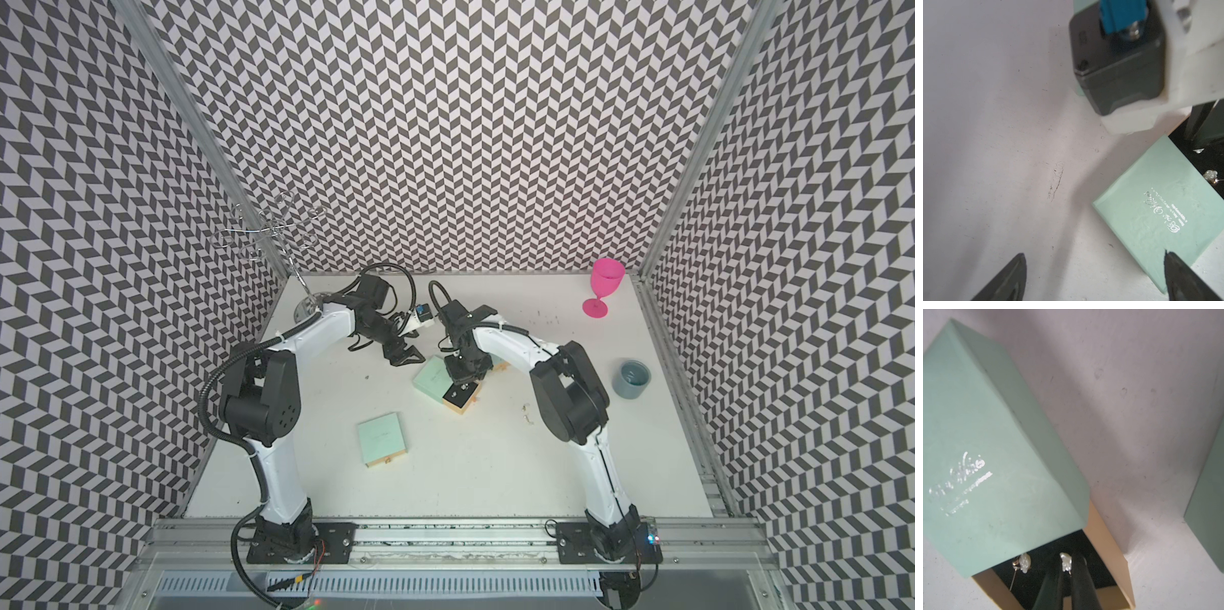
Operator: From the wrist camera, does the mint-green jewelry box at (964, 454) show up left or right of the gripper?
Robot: left
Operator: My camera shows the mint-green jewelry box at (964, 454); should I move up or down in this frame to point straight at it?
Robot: up
